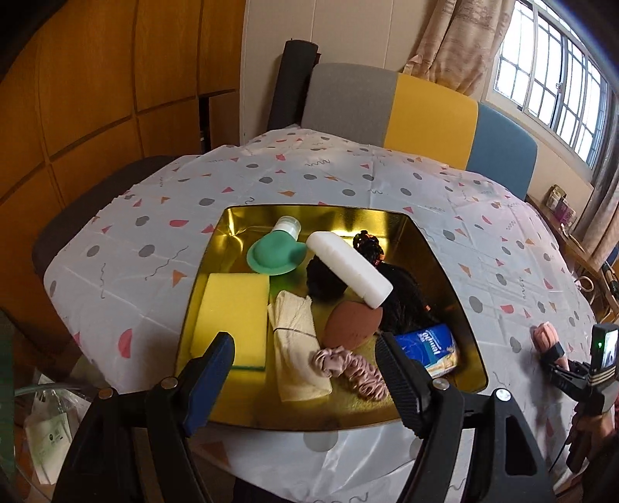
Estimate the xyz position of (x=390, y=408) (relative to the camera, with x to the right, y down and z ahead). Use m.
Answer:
(0.084, 0.135, 0.192)

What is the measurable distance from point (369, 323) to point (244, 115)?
1526 mm

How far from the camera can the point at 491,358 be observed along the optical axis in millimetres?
231

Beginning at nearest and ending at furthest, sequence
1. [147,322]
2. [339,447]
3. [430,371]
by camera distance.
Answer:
1. [339,447]
2. [430,371]
3. [147,322]

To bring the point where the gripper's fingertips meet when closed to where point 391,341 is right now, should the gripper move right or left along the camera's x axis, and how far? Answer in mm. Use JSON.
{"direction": "right", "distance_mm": 40}

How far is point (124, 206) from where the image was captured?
408mm

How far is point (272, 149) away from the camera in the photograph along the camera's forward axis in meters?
0.64

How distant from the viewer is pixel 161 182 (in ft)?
1.58

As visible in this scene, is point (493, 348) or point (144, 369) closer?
point (144, 369)

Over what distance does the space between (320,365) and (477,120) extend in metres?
1.13

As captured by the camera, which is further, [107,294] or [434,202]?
[434,202]

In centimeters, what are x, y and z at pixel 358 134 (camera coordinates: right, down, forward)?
(23.5, -58.2, 88.5)

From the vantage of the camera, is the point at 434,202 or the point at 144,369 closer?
the point at 144,369

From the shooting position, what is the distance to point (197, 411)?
0.219 feet

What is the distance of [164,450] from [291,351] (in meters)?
0.16

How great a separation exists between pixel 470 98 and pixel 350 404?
1.19 meters

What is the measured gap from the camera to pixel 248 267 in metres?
0.31

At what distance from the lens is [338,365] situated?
0.18 metres

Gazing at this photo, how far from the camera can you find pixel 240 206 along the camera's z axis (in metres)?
0.32

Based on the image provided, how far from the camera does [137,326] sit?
22.8 centimetres

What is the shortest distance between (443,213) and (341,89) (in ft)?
2.43

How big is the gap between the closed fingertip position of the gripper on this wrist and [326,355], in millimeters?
68

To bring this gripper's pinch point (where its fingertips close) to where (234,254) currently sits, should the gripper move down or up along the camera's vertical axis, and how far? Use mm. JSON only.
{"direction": "up", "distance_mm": 57}

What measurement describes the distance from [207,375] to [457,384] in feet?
0.82

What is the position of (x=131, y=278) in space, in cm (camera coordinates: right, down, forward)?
(-24.8, 1.1, 27.7)

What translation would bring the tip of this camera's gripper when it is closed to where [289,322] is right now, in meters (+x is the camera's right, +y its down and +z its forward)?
(-0.014, 0.016, 0.096)

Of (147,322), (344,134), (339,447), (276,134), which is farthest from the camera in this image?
(344,134)
